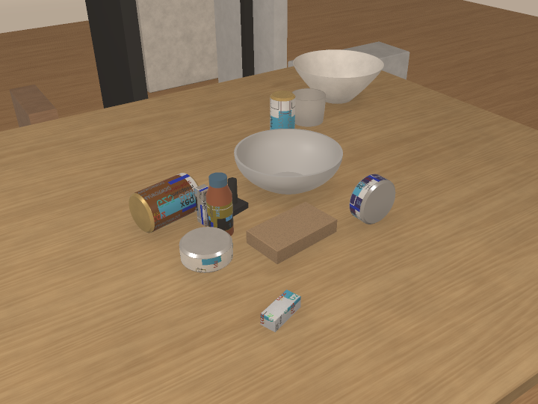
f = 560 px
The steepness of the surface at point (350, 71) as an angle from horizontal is 50 deg.
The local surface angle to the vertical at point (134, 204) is 0 deg.
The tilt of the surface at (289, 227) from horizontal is 0 deg.
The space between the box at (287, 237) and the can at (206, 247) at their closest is 32 mm.
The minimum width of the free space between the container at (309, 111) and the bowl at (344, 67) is 24 mm.
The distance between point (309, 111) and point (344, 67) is 298 mm.
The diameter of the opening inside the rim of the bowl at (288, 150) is 200 mm.
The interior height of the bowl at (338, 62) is 90 mm.
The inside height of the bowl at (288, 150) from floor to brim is 69 mm.
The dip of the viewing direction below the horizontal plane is 32 deg.
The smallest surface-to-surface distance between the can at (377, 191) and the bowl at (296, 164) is 68 mm.
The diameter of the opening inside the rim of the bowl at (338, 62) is 233 mm.
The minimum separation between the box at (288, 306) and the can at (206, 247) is 121 mm.
